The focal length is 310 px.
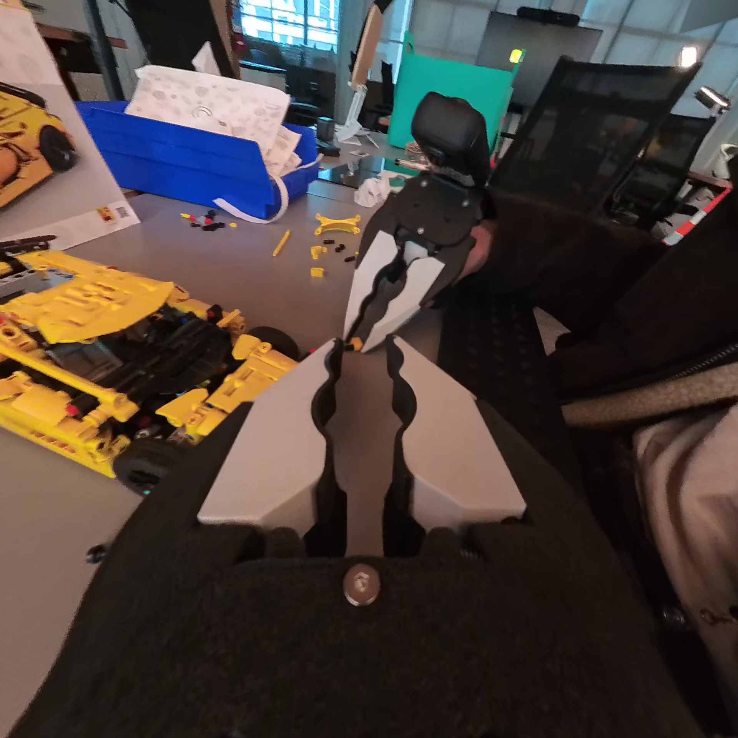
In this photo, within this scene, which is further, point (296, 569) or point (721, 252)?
point (721, 252)

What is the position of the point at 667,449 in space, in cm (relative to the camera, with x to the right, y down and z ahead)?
(23.8, 6.4, 24.7)

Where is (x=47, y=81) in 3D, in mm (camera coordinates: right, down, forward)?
(-330, -295, 318)

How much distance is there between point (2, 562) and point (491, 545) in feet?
0.703

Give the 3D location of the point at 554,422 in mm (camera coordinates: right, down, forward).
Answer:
(135, 39, 226)

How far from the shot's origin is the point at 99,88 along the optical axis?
8.096 feet

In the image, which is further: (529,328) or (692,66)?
(692,66)

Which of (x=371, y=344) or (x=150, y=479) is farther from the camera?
(x=371, y=344)

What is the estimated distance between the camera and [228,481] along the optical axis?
70 millimetres

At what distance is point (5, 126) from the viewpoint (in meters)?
0.290

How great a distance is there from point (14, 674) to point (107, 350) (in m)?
0.153

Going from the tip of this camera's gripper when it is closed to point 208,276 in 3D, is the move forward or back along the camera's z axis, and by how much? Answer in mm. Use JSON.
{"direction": "forward", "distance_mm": 190}

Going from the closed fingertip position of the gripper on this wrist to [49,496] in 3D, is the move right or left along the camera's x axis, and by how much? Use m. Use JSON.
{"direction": "left", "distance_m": 0.169}

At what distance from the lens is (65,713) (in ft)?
0.132

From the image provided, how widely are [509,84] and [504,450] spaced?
1.403 m

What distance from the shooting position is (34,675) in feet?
0.389

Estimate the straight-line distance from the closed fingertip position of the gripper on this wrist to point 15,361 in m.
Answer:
0.205

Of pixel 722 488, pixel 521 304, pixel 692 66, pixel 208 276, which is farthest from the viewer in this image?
pixel 692 66

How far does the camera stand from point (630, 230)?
329 millimetres

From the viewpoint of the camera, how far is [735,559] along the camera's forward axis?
184 millimetres

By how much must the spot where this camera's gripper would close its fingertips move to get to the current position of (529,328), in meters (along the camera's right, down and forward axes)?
(0.167, -0.028, 0.169)

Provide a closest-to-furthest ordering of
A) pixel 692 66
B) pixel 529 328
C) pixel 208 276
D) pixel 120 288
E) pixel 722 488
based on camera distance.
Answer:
pixel 120 288 → pixel 722 488 → pixel 529 328 → pixel 208 276 → pixel 692 66

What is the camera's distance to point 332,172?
769 mm

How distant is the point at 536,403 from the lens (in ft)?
0.780

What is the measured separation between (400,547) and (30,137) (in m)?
0.501

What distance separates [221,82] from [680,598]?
817 millimetres

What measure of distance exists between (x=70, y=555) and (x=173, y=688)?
0.165 meters
